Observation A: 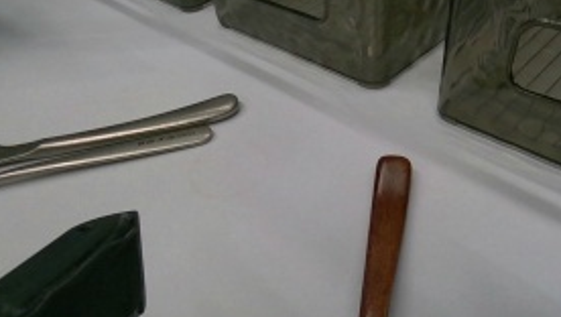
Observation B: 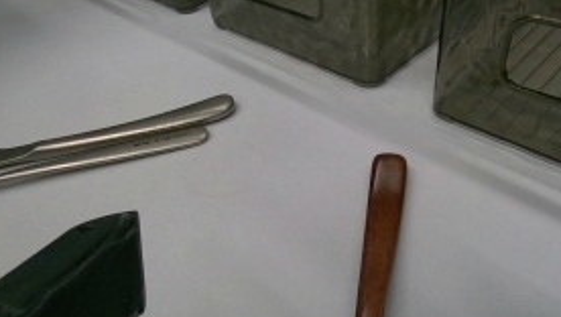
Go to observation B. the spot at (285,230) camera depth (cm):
18
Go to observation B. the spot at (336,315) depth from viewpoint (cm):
15
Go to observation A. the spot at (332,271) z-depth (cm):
17
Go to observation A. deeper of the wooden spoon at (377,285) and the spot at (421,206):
spot at (421,206)
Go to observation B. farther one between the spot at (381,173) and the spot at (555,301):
spot at (381,173)
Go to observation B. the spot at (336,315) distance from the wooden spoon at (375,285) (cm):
2
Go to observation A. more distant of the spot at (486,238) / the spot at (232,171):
spot at (232,171)
